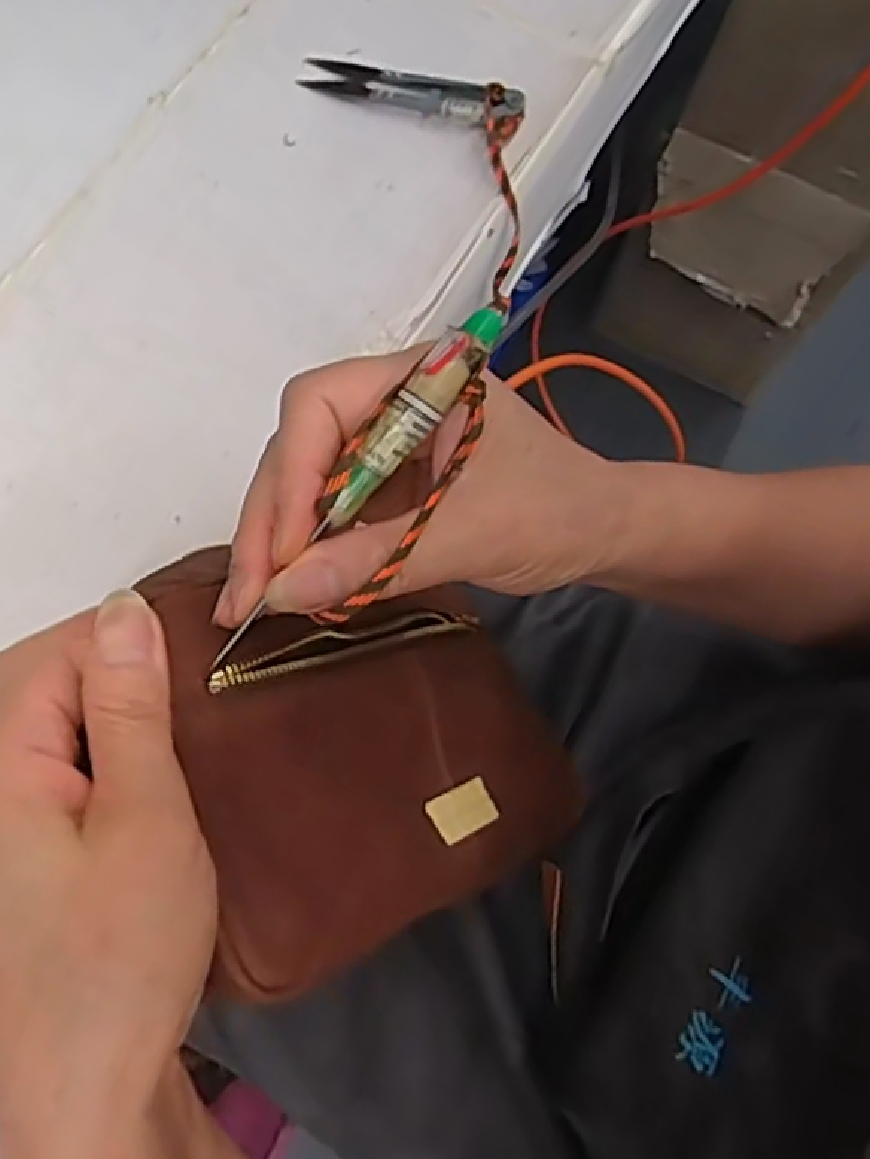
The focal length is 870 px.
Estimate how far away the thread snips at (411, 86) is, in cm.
39.3
